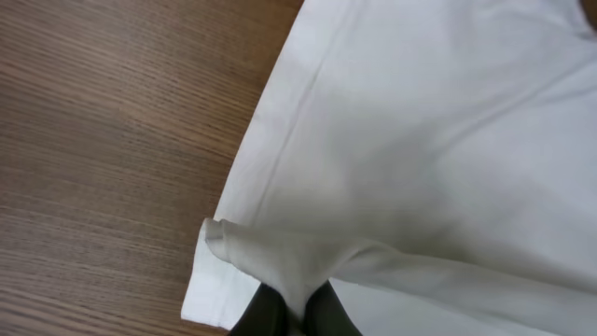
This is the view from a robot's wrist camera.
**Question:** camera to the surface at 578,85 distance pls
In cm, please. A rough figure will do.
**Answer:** Roughly 22 cm from the viewpoint.

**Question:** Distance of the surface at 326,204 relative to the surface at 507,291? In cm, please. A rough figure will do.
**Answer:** It comes to 16 cm.

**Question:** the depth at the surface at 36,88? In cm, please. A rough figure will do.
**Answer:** Looks like 17 cm.

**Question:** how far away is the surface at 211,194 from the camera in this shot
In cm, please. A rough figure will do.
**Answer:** About 19 cm from the camera.

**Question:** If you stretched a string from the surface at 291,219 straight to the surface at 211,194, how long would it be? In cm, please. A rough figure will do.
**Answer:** approx 5 cm

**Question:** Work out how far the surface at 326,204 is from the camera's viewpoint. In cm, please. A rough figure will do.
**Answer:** 20 cm, roughly.

